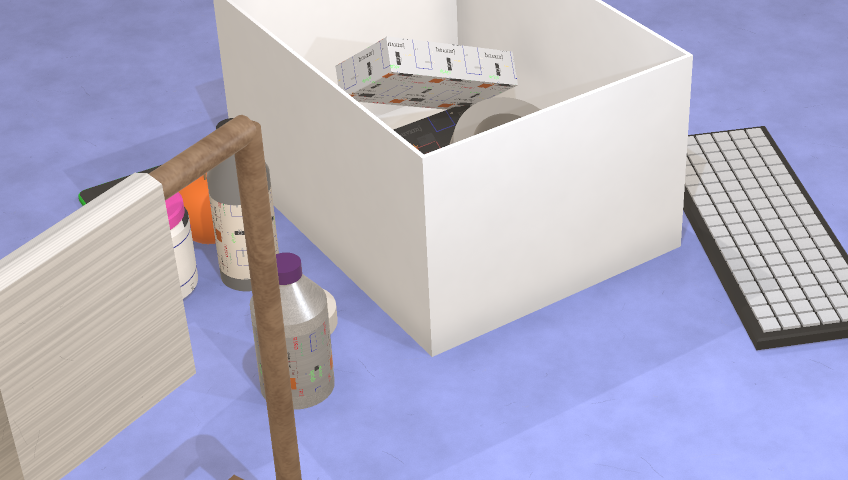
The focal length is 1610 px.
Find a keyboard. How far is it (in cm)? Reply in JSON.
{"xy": [766, 239], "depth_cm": 160.2}
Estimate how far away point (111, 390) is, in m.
1.049
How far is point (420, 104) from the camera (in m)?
1.728
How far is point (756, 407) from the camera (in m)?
1.426
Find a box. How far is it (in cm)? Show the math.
Position in the image: (426, 74)
Endpoints: (336, 65), (516, 81)
Size in the image = √((516 - 336)² + (81 - 65)²) = 181 px
Real size ≈ 19.3 cm
Depth = focal length · real size / size in the image = 1610 · 19.3 / 181 = 171.7 cm
